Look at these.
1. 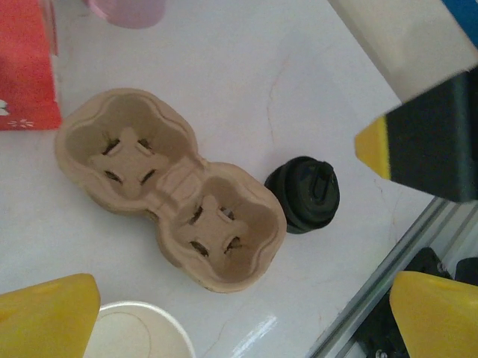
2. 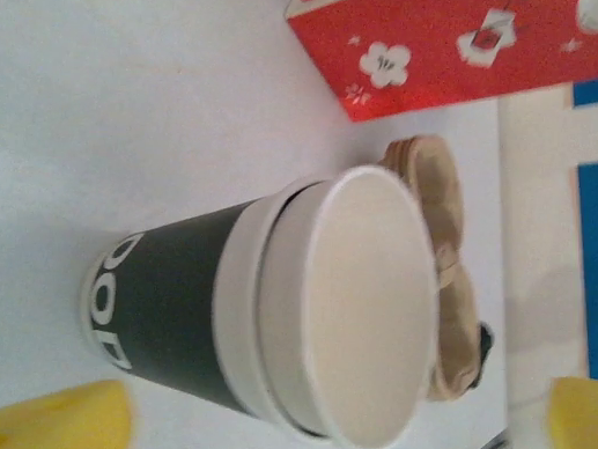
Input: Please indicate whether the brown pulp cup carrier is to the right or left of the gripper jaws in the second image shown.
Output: Right.
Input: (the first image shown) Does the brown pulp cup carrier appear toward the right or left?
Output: Left.
